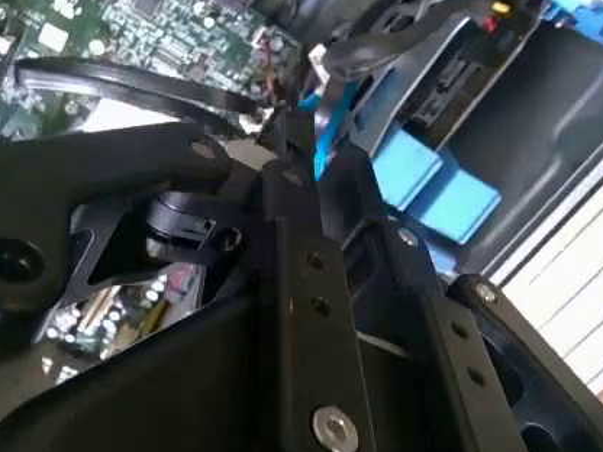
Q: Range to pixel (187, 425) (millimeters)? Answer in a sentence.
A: In this image, the depth of pixel (187, 425) is roughly 66 mm.
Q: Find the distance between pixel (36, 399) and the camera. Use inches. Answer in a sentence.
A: Along the camera's viewing axis, pixel (36, 399) is 2.4 in out.
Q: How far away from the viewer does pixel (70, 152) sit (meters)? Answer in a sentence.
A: From the lens, pixel (70, 152) is about 0.087 m away.
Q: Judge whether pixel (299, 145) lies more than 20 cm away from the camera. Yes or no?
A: no
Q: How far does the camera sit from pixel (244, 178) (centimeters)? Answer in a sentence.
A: The range from the camera to pixel (244, 178) is 11.4 cm.
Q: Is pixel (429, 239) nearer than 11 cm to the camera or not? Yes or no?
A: no
